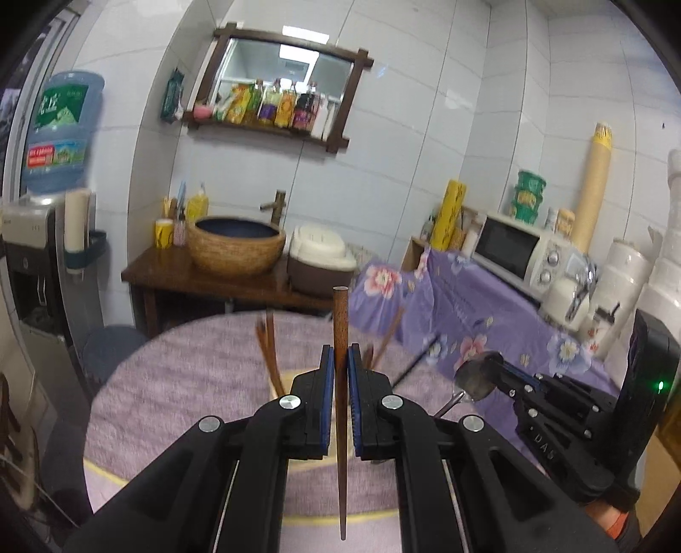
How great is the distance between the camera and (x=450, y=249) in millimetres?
1229

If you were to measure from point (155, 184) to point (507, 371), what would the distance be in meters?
1.188

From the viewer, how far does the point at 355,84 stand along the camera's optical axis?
3.160 feet

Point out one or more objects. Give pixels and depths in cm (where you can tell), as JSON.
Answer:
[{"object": "water dispenser", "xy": [38, 254]}, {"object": "brown wooden chopstick", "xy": [339, 314], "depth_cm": 11.8}, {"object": "round table", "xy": [191, 383], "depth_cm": 40.6}, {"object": "metal spoon", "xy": [475, 378], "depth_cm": 19.2}]

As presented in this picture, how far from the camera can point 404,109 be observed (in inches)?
43.24

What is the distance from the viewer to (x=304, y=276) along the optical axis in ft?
2.750

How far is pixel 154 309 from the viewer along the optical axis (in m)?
0.762

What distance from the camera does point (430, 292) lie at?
111.9 cm

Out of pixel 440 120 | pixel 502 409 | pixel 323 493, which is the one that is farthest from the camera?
pixel 440 120

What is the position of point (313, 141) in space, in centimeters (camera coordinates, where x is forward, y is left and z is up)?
(102.9, 12.2, 63.7)

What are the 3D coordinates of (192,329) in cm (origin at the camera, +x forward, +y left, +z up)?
(53.9, 35.3, -10.3)

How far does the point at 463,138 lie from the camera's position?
123.5cm

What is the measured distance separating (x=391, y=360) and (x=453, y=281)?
0.598m

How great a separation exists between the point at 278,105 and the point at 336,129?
0.295 metres

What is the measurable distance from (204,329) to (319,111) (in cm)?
97.4

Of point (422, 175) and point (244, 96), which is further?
point (422, 175)

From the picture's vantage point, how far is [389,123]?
1.117 meters

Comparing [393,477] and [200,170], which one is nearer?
[393,477]
